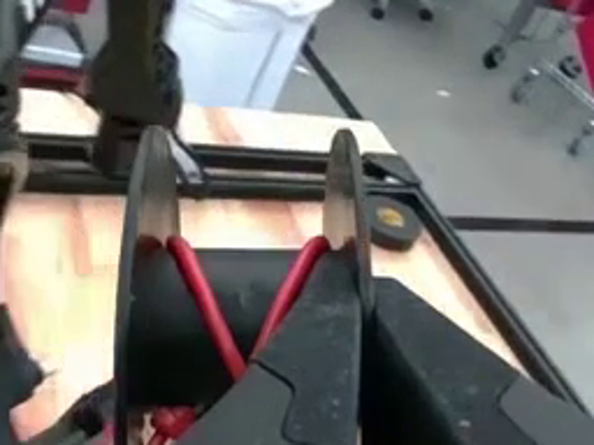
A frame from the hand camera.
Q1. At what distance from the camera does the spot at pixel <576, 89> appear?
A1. About 3.328 metres.

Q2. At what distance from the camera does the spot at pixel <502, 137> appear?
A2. About 3.100 metres.

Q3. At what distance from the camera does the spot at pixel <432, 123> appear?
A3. About 2.995 metres.

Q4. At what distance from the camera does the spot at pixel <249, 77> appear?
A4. About 2.025 metres.

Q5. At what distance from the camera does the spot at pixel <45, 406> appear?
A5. About 0.550 metres.

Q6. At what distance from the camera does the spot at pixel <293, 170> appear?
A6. About 0.884 metres.

